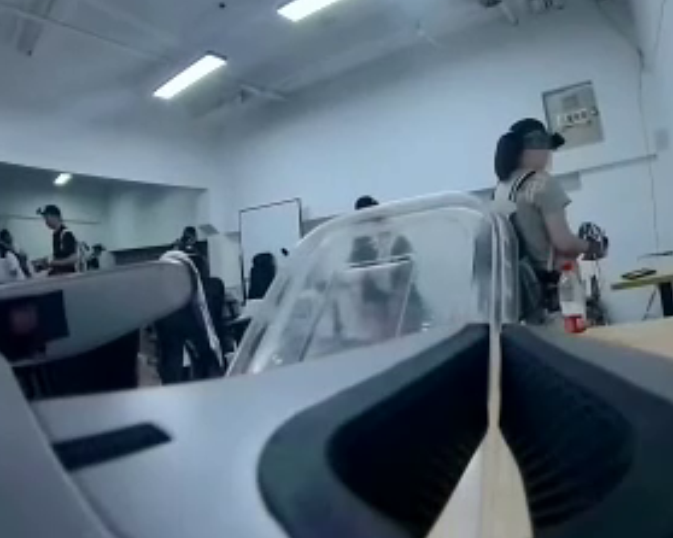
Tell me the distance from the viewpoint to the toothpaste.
Can't see any toothpaste.

small framed notice visible?
Yes.

